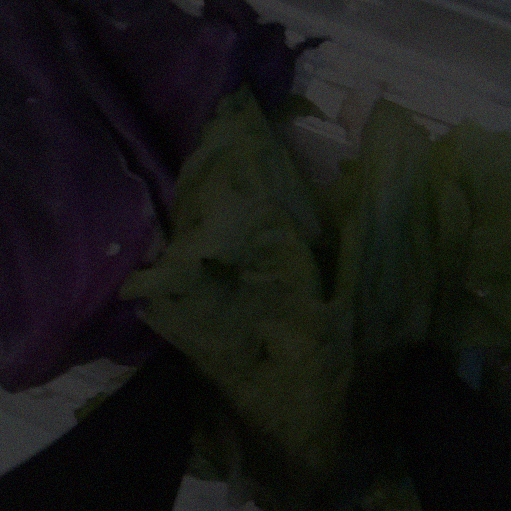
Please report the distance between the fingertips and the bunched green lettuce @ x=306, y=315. 31 millimeters
